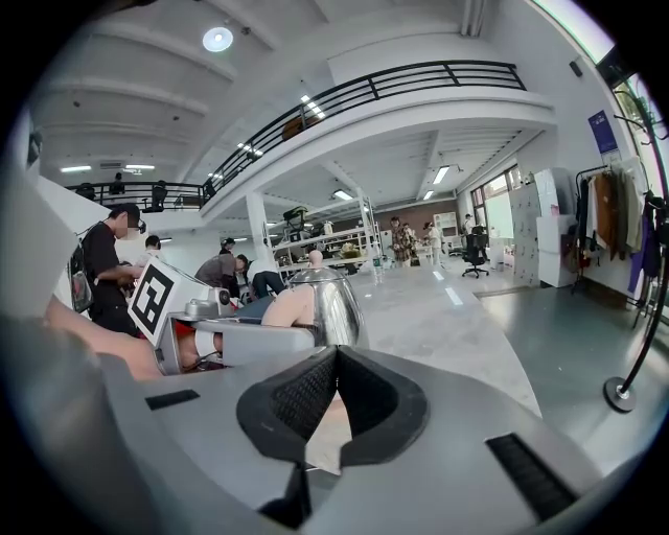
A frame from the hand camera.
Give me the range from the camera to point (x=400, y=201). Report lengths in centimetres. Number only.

520

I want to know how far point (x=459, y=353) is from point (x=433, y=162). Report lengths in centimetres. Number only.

442

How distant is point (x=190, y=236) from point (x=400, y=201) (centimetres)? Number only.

726

